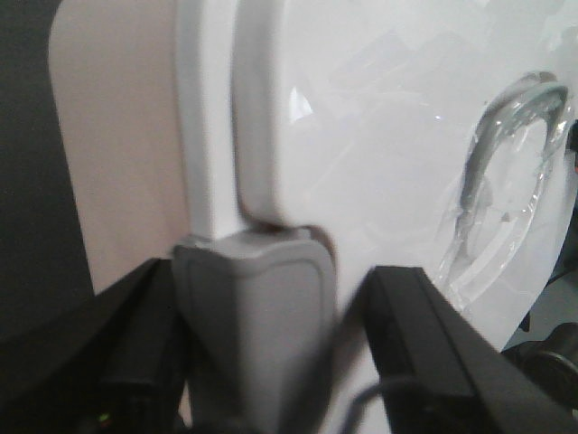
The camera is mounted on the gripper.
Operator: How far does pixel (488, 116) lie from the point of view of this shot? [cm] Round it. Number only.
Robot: 15
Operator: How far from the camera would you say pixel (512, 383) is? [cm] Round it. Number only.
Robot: 7
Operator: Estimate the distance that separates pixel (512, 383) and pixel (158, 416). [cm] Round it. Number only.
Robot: 6
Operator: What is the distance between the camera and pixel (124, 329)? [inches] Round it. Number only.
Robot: 3
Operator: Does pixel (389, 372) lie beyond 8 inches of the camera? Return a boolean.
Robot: False
